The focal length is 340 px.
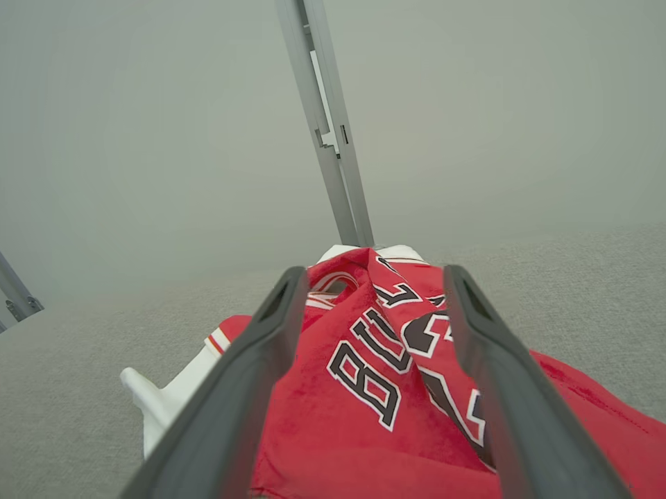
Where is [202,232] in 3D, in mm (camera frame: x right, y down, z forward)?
(-308, -40, 848)

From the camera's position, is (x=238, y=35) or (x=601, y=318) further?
(x=238, y=35)

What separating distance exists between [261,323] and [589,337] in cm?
26.2

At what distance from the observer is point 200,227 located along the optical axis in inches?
33.18

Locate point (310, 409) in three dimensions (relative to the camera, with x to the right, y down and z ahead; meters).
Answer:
(-0.015, 0.108, 0.232)

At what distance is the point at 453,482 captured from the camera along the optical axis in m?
0.159

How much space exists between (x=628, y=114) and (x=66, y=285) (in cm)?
139.8

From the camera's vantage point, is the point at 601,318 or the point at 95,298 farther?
the point at 95,298

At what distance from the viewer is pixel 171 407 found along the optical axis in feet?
0.877

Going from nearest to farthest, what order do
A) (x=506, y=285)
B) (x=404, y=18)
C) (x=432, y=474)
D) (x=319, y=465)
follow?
(x=432, y=474), (x=319, y=465), (x=506, y=285), (x=404, y=18)

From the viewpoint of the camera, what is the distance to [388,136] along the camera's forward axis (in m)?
0.647

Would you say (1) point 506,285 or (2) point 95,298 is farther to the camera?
(2) point 95,298

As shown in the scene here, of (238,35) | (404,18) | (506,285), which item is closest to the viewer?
(506,285)

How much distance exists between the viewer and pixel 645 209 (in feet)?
1.974

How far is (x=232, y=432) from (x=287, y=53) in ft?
2.269

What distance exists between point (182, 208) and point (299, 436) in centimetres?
72.5

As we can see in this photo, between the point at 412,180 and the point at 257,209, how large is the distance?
35.3 cm

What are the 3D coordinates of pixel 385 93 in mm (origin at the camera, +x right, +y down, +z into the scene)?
(96, -284, 614)

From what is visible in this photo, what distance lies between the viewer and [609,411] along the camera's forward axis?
0.176 m

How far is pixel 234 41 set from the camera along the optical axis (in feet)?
2.095

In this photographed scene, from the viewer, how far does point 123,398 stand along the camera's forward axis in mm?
312

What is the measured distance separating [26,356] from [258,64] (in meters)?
0.574

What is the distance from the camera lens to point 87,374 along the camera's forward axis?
36.2cm
